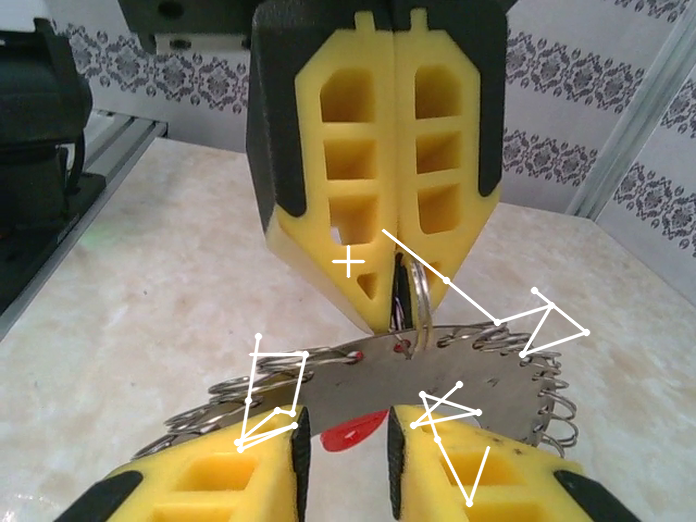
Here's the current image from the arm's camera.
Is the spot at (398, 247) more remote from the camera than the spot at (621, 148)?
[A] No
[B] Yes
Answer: [A]
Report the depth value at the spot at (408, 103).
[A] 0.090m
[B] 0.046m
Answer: [A]
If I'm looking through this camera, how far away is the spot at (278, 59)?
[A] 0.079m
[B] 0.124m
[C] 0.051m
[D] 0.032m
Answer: [A]
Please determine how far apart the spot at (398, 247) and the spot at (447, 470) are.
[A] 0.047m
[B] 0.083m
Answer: [A]
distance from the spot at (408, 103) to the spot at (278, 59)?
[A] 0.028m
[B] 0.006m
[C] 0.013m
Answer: [A]
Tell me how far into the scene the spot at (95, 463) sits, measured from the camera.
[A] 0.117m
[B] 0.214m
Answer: [B]
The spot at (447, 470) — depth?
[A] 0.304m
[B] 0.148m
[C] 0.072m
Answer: [C]
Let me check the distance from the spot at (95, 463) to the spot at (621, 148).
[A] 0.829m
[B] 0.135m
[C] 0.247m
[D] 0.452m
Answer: [A]
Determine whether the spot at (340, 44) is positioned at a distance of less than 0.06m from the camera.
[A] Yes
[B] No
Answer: [B]
